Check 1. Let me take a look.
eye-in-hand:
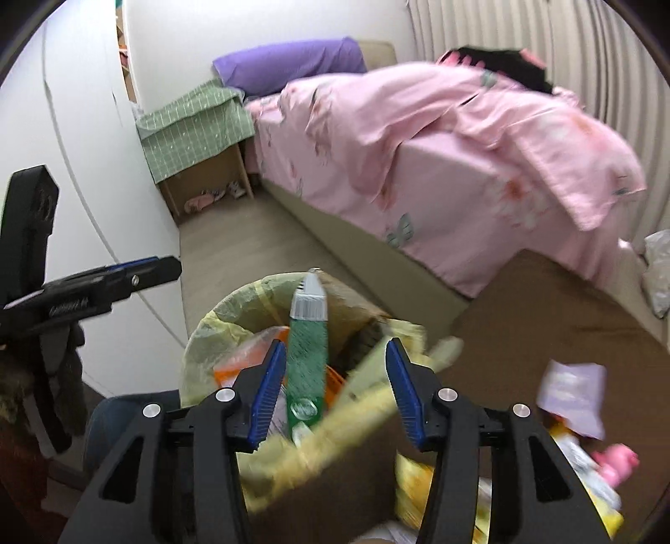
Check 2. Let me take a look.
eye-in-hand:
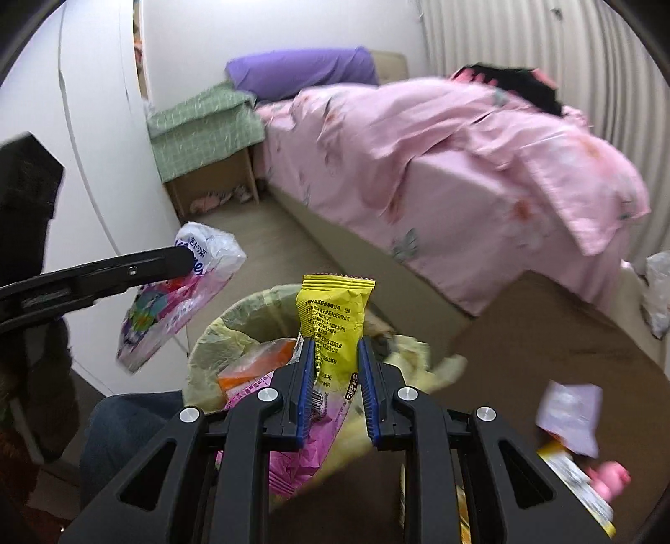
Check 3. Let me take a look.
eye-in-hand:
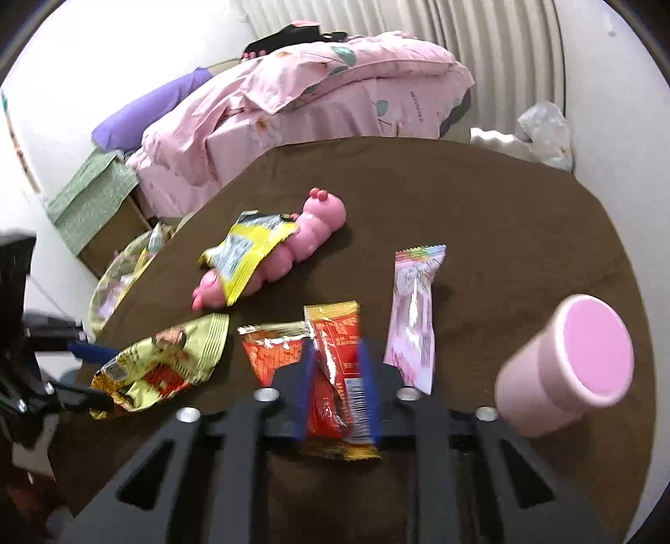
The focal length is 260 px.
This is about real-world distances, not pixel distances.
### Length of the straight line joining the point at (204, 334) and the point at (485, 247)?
0.216 m

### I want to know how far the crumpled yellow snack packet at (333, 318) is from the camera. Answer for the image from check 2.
0.124 m

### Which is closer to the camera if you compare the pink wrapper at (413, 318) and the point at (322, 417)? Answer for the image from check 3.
the point at (322, 417)

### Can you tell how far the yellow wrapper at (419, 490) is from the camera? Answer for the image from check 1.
0.109 m

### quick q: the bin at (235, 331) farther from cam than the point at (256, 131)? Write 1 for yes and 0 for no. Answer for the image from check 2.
0

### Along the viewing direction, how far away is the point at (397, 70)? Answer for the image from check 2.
1.696 m

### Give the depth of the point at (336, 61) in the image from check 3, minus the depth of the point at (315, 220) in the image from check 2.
-0.752 m

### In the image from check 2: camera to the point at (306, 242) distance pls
1.232 m

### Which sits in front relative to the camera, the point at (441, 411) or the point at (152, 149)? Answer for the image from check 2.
the point at (441, 411)

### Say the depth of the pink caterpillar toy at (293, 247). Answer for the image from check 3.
0.189 m

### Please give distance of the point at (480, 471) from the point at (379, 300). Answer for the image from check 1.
0.737 m

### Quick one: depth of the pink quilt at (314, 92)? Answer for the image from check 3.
0.343 m

